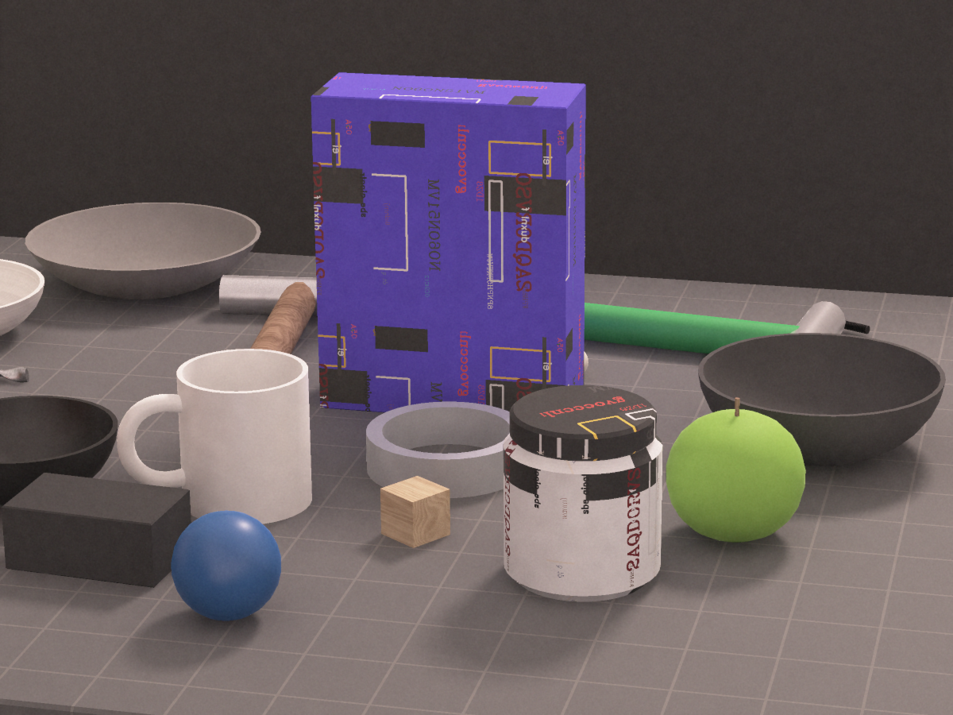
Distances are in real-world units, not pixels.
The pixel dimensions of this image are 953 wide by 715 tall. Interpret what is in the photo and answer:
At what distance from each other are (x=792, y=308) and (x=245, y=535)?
61.1 cm

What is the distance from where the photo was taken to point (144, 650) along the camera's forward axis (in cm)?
134.9

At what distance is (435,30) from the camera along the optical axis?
216.2 centimetres

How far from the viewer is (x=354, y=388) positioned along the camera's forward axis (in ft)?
5.460

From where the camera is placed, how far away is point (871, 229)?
6.994 feet

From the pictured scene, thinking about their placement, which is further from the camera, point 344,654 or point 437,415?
point 437,415

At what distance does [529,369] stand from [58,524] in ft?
1.116

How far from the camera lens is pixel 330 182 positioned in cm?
162.3

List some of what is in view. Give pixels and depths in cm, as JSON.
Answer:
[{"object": "jar", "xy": [582, 492], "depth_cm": 137.2}, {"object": "ball", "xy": [225, 565], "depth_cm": 134.9}]

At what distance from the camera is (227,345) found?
1.788 metres

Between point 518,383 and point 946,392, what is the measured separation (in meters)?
0.278

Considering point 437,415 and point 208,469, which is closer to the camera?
point 208,469

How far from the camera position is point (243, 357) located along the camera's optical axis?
154.1cm

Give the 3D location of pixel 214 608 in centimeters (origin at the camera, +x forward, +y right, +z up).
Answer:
(135.9, -13.4, -12.8)

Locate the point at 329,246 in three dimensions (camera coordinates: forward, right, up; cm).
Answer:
(163.7, -9.0, 6.8)

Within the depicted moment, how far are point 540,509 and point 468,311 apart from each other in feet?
0.894

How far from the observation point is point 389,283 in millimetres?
1636

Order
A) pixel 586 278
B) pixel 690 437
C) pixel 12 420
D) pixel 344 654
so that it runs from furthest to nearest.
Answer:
pixel 586 278
pixel 12 420
pixel 690 437
pixel 344 654
